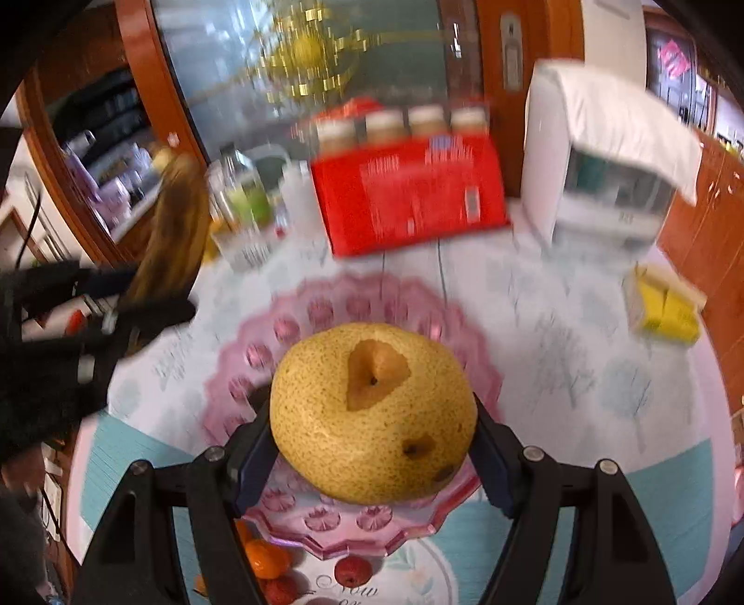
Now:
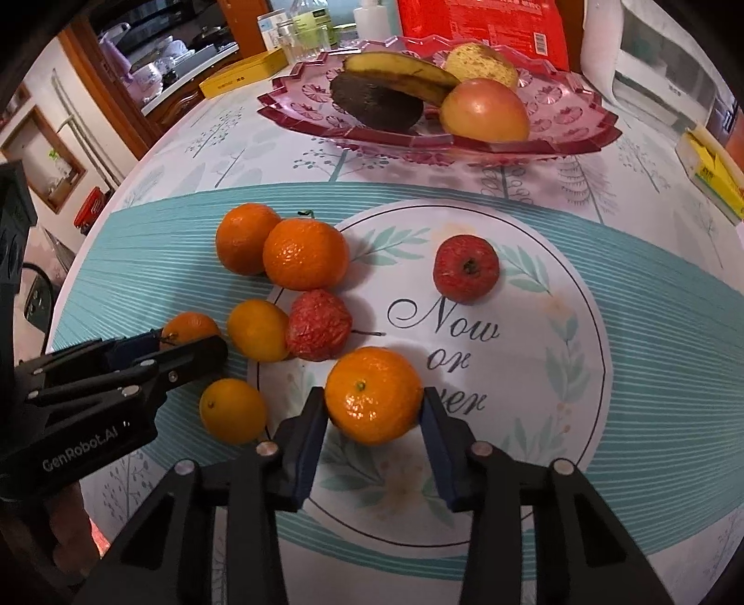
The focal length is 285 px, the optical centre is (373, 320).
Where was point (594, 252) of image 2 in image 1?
[463, 532]
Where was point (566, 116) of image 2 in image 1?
hidden
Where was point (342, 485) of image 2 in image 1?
out of view
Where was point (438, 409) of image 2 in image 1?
on the gripper
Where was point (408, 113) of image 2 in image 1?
hidden
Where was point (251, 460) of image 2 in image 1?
on the gripper
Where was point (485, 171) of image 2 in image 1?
hidden
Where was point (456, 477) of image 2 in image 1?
on the gripper
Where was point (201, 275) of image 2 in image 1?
hidden
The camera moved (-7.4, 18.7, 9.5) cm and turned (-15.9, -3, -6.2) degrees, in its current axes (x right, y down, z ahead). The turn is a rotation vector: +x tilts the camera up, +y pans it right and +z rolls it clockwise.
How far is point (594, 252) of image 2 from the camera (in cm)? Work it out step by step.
In image 1: (463, 532)
Lens distortion: too large to triangulate
Depth: about 14.4 cm
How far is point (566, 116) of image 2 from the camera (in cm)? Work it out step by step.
In image 1: hidden, so can't triangulate
Depth: about 14.7 cm
